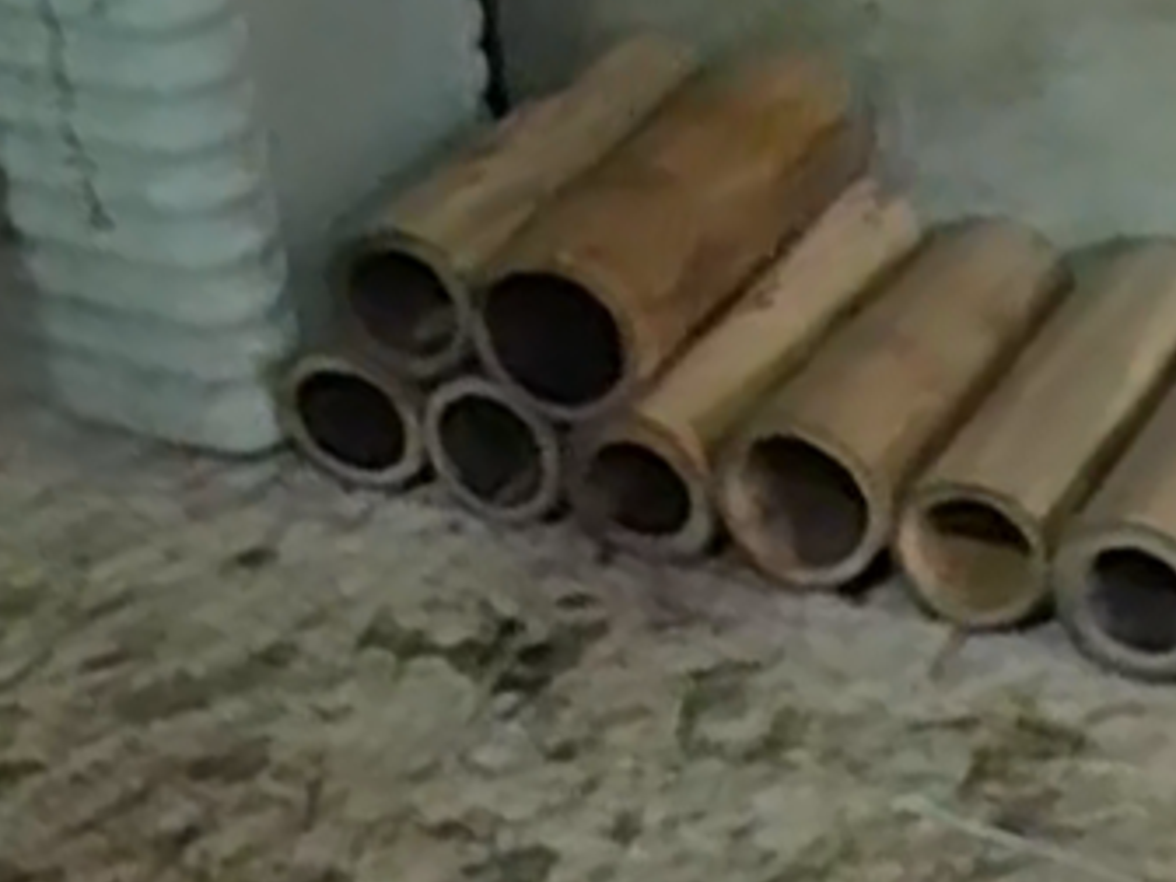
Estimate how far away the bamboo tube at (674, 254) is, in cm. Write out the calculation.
Edge pixels: (506, 384), (839, 61)
Actual span ≈ 15.3 cm
Apparent span = √((839 - 506)² + (384 - 61)²) = 464 px
Focal length ≈ 2700 px
Distance = focal length · actual span / apparent span = 2700 · 15.3 / 464 = 89.0 cm
